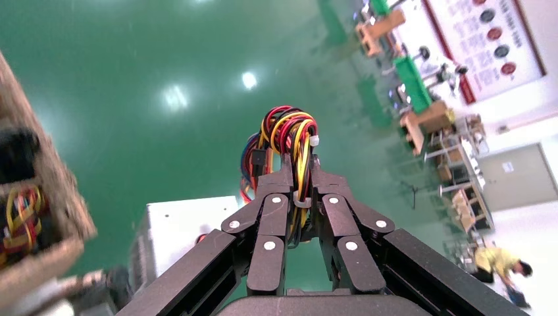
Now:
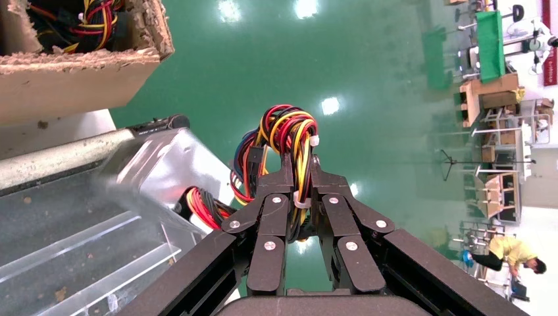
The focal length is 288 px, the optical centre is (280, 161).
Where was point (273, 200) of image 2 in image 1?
on the gripper
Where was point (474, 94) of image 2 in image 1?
[414, 124]
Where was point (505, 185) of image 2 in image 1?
[469, 197]
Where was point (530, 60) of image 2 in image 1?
[447, 88]
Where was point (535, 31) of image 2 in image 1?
[442, 65]
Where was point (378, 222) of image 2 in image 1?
on the gripper
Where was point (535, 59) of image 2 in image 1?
[451, 86]
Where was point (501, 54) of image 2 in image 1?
[423, 87]
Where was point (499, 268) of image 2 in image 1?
[492, 281]
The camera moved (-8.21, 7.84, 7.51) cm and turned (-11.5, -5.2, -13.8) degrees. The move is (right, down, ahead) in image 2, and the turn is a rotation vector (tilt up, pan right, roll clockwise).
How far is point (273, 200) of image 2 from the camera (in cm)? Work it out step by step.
Match in image 1: it moves with the camera, so can't triangulate
Depth ≈ 11.3 cm
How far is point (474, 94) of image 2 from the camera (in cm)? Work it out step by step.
Match in image 1: (414, 124)
Lens distortion: small
With the camera's turn undone = (414, 124) rotated by (11.5, 5.2, 13.8) degrees = (466, 100)
Disparity in x = 466 - 474 = -8 px, too small to triangulate
Depth ≈ 371.5 cm
